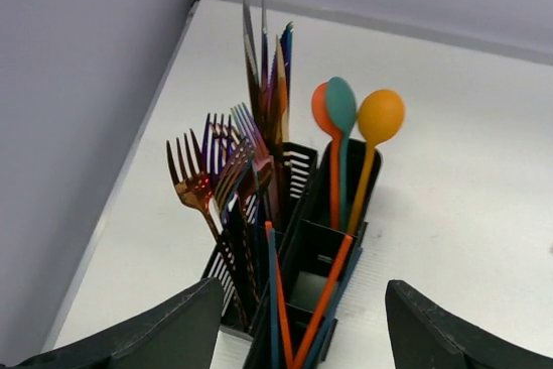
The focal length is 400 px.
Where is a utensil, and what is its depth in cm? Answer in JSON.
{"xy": [381, 114], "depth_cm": 31.4}
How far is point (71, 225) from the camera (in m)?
0.431
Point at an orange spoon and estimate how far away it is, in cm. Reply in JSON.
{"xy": [318, 107], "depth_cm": 31.8}
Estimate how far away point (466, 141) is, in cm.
46.2
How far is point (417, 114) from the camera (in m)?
0.473
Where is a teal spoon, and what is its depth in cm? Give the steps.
Pixel: (338, 95)
Edges: (340, 78), (340, 225)
Span in pixels = 225 - 78 = 147 px
Actual span ≈ 12.8 cm
Depth = focal length × actual span / span in pixels = 400 × 12.8 / 147 = 34.8 cm
